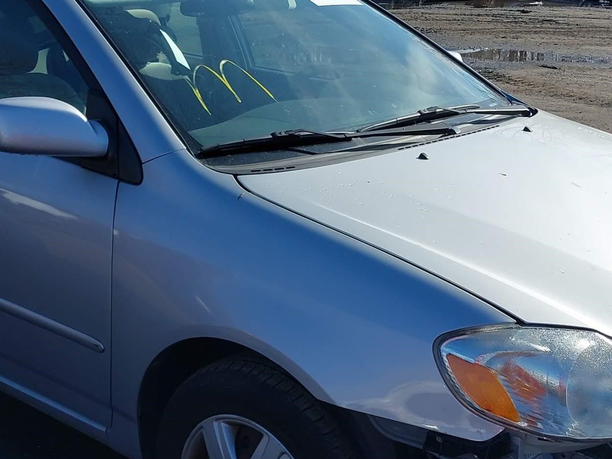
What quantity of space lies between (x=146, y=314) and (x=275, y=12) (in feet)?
4.72

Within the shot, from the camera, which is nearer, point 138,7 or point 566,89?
point 138,7

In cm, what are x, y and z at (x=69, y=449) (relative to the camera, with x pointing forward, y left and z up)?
(366, 86, -80)

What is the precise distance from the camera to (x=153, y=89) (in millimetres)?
2986

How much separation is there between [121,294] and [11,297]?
54 centimetres

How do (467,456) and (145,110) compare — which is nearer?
(467,456)

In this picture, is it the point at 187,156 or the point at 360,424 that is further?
the point at 187,156

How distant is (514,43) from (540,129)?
44.3 ft

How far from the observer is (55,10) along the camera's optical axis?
3.16 metres

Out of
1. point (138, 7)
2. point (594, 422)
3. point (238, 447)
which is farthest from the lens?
point (138, 7)

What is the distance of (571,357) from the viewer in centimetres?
223

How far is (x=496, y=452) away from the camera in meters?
2.30

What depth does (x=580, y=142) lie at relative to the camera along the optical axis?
3.60 meters

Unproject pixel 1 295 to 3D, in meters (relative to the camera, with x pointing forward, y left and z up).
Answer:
(3.16, 0.95, -0.21)

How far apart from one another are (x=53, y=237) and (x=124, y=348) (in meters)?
0.41

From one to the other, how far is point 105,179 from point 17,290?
52 cm

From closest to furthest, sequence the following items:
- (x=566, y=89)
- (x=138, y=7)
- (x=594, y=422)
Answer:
1. (x=594, y=422)
2. (x=138, y=7)
3. (x=566, y=89)

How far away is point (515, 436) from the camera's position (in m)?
2.23

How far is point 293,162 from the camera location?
9.54ft

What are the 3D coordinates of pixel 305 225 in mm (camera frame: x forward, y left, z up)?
(2522, 3, 10)

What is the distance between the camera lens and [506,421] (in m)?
2.17

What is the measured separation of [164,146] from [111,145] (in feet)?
0.53

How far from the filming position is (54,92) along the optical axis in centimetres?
315
